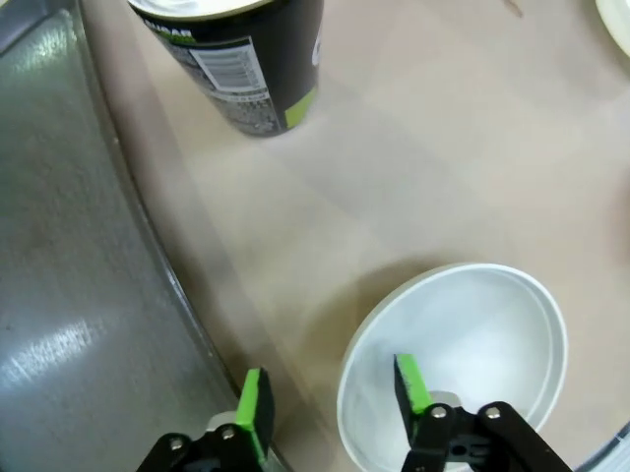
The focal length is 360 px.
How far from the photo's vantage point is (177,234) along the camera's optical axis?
153 millimetres

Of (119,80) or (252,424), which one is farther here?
(119,80)

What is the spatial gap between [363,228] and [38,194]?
0.530 ft

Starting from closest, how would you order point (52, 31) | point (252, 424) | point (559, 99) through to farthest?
point (252, 424) < point (52, 31) < point (559, 99)

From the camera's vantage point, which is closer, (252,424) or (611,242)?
(252,424)

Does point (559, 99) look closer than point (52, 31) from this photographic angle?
No

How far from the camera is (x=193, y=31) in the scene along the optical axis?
64mm

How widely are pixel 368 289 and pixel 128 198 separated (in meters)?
0.121

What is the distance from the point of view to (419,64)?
0.543ft

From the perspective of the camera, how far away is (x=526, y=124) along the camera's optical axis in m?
0.179

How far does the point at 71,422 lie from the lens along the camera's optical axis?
15.0 cm

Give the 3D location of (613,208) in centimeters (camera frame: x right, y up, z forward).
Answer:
(23.5, 2.7, 20.1)

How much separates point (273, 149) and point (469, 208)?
0.347ft

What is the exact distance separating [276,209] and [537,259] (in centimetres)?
16.0

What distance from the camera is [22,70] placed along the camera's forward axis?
131mm

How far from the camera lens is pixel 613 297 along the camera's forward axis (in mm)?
209

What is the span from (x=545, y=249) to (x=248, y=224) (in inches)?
7.01

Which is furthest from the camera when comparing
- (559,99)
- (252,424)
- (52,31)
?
(559,99)

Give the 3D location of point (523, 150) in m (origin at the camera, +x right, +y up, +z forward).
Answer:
(0.128, 0.055, 0.180)

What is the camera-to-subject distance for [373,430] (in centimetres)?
16.9

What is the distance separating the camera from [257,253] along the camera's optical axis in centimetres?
16.0

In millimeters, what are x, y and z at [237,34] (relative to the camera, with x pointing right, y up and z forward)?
(-15, 45, 68)

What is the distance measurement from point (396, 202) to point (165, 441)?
0.466ft
